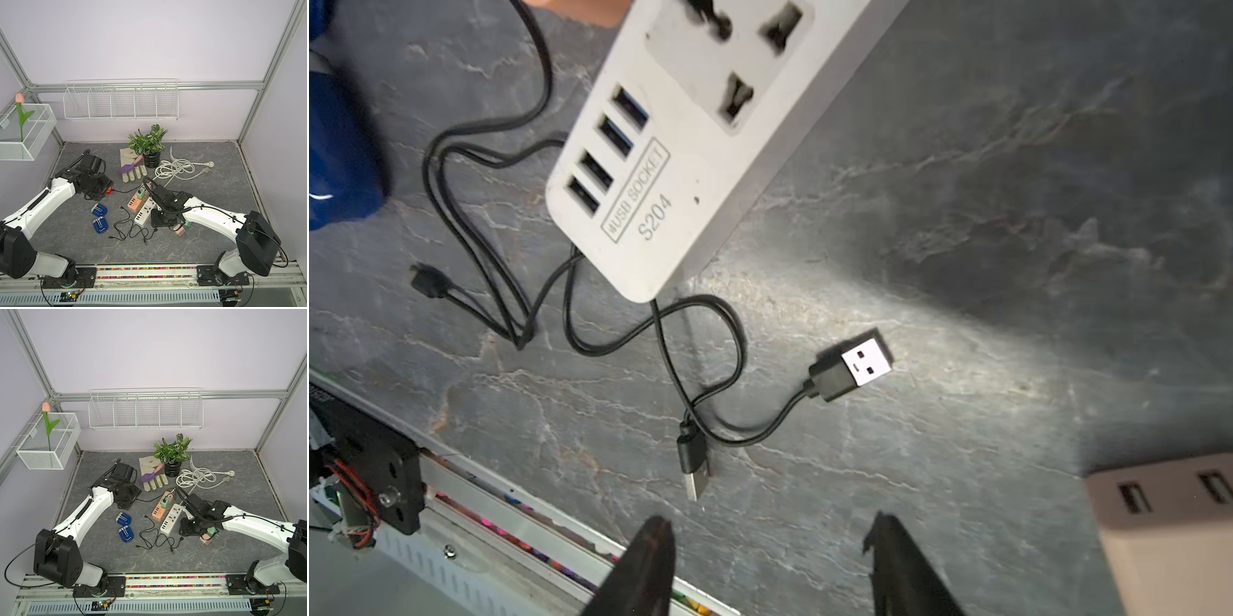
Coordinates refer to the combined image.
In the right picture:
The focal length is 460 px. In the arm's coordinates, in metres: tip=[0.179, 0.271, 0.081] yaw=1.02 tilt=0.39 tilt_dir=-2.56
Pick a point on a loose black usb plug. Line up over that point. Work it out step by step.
Loose black usb plug: pixel (854, 366)
Going straight down, the gripper lands at: (841, 383)
Error right in the picture ~ 0.003 m
Error up in the picture ~ 0.007 m
Picture right, in the arm's axes = (cos(yaw), sin(yaw)) = (cos(1.02), sin(1.02)) = (0.523, 0.852)
Picture up, in the arm's axes = (-sin(yaw), cos(yaw)) = (-0.852, 0.523)
Move = error right * picture right + error up * picture up = 0.003 * (0.523, 0.852) + 0.007 * (-0.852, 0.523) = (-0.004, 0.006) m
New position = tip + move = (0.179, 0.271) + (-0.004, 0.006) = (0.175, 0.277) m
Distance to move = sqrt((-0.004)**2 + 0.006**2) = 0.007 m
Lined up before the move (within 0.02 m)? 0.007 < 0.02, so yes
